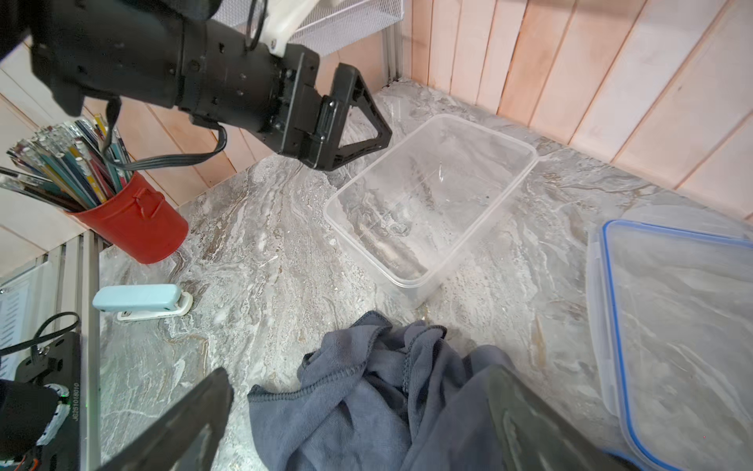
Looking at this image, is the pale blue stapler at (x=139, y=298) placed to the right or the left of the crumpled grey cloth at (x=367, y=407)?
Left
To bring the pale blue stapler at (x=139, y=298) over to the crumpled grey cloth at (x=367, y=407), does the robot need to move it down or up in the image?
Down
To end up at the crumpled grey cloth at (x=367, y=407), does the pale blue stapler at (x=139, y=298) have to move farther from the camera or closer to it?
Closer
